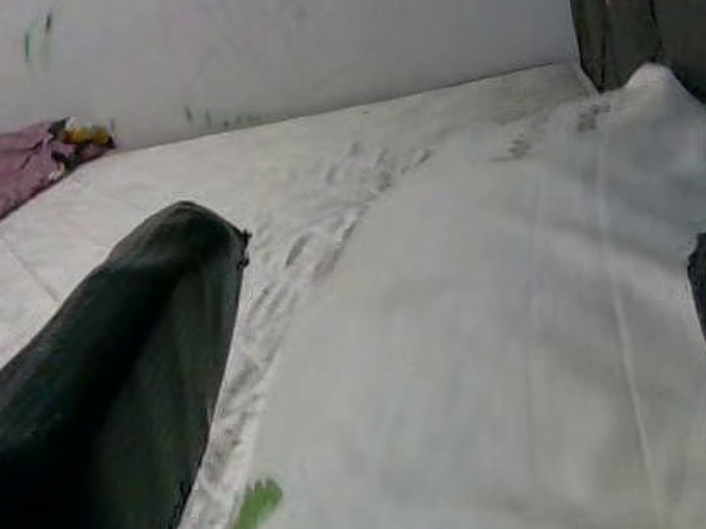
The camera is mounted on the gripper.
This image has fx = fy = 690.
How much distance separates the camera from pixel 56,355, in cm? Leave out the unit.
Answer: 6.6
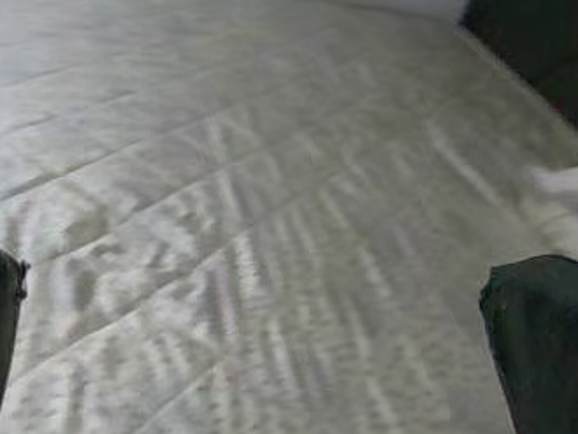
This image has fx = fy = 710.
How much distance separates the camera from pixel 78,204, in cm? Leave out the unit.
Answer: 71.9
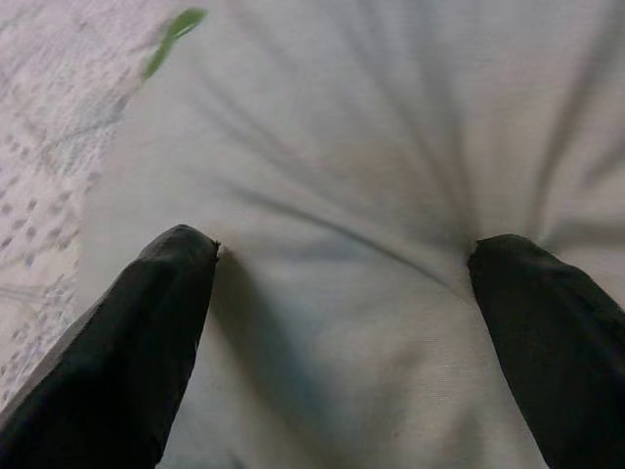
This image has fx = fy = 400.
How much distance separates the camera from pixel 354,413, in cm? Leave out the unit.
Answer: 9.1
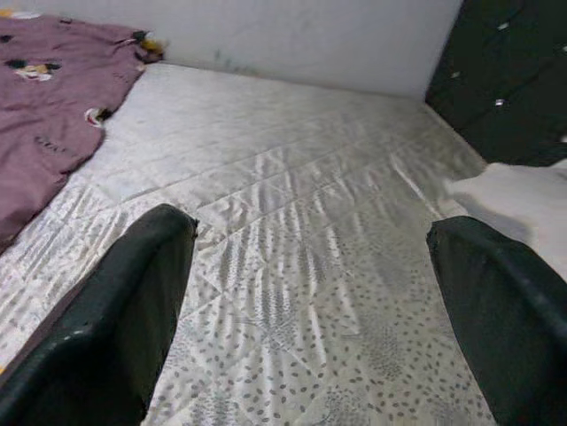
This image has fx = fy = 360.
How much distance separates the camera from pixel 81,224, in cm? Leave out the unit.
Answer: 60.4
